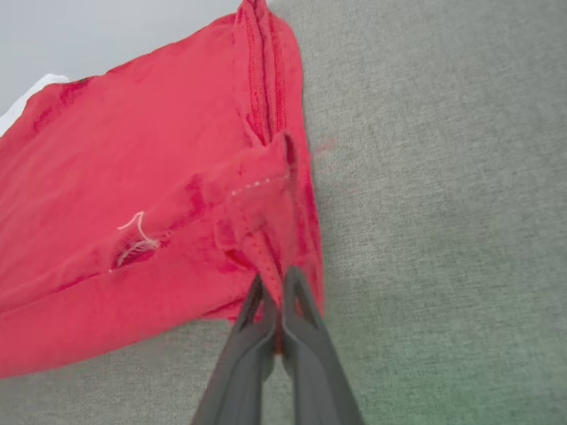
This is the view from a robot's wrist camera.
nearer the camera? the spot at pixel x=261, y=25 or the spot at pixel x=196, y=344 -> the spot at pixel x=196, y=344
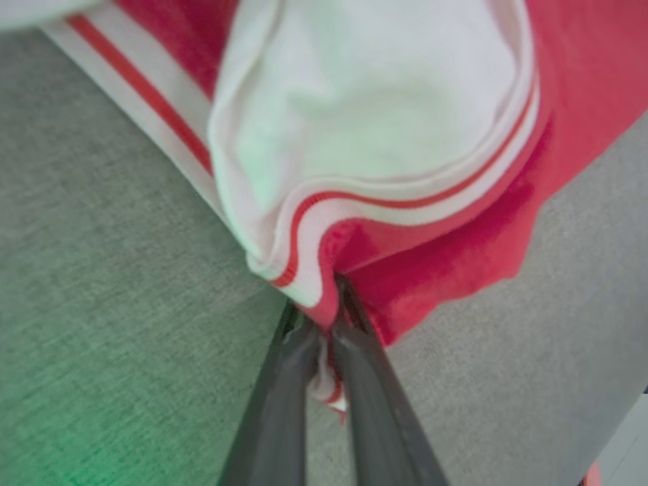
nearer the camera? the spot at pixel x=219, y=258 or the spot at pixel x=409, y=365 -> the spot at pixel x=219, y=258
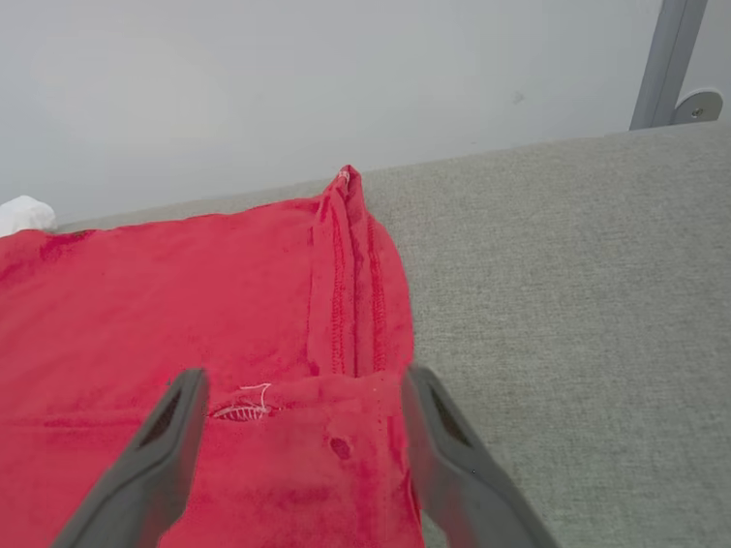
nearer the camera? the spot at pixel x=215, y=333 or the metal post at pixel x=673, y=38 -> the spot at pixel x=215, y=333
